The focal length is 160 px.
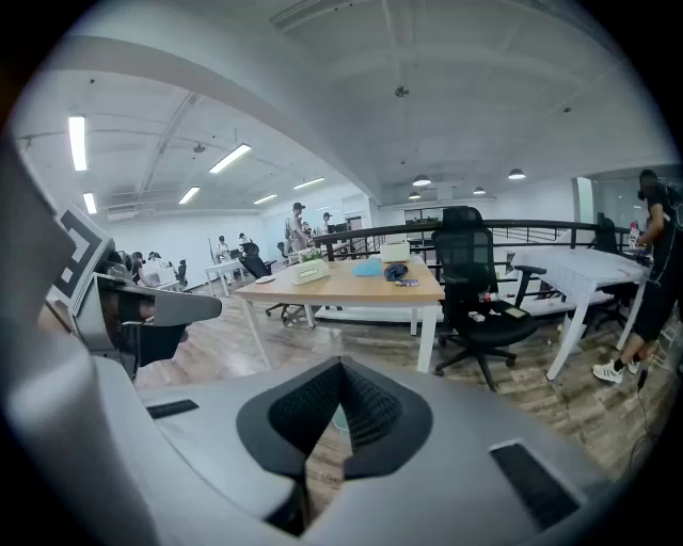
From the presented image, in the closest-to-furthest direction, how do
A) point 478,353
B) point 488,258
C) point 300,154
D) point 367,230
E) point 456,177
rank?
1. point 478,353
2. point 488,258
3. point 367,230
4. point 300,154
5. point 456,177

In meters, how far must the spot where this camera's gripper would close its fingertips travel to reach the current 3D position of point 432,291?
0.597

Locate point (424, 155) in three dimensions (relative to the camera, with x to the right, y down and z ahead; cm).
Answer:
(243.8, -336.3, 376.3)

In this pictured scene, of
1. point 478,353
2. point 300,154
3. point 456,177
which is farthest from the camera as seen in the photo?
point 456,177

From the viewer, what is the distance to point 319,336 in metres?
1.552

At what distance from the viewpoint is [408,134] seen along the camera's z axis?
2929 mm

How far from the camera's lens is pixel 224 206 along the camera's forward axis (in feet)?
16.401

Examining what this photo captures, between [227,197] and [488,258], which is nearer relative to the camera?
[488,258]

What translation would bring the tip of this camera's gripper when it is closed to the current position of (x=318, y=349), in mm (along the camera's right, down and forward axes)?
(-185, 651, 1256)

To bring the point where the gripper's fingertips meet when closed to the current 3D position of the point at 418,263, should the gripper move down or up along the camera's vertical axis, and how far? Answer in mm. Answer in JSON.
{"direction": "up", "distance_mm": 100}

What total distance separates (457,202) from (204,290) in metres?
9.321

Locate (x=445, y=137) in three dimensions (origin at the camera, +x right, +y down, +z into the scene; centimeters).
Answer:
(260.9, -332.1, 286.3)

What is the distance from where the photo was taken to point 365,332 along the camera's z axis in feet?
4.972

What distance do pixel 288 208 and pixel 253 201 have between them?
1.542 m

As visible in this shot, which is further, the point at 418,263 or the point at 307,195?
the point at 307,195

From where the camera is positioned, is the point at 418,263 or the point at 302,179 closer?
the point at 418,263

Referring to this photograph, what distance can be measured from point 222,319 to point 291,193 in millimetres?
5380

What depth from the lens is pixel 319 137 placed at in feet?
5.093

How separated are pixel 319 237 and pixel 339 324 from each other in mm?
975

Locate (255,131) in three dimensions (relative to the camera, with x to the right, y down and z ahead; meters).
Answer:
(-1.703, -2.824, 2.427)

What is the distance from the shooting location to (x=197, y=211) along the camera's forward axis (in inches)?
163.87

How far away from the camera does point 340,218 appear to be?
571.8 cm

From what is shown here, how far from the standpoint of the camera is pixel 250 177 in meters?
4.253

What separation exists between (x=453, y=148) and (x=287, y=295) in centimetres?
551.3

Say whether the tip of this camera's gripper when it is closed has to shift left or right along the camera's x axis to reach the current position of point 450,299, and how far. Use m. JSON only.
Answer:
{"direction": "right", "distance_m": 0.667}

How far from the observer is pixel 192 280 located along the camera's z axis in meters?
4.161

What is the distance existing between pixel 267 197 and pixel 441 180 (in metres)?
6.729
